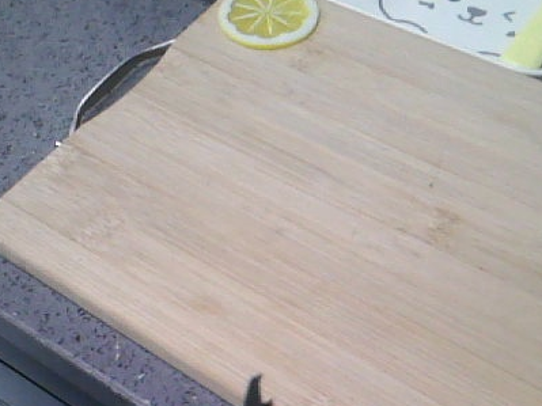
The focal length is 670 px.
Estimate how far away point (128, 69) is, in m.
0.392
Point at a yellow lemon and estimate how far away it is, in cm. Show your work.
Pixel: (264, 15)
Edge pixels: (219, 14), (318, 14)
Apparent size = 318 - 219 = 99 px
Actual size ≈ 5.7 cm
Distance from the camera = focal length · actual size / apparent size = 670 · 5.7 / 99 = 38.6 cm
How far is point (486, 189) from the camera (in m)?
0.321
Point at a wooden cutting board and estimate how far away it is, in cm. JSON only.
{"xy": [366, 216], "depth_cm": 31.6}
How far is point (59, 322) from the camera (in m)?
0.309
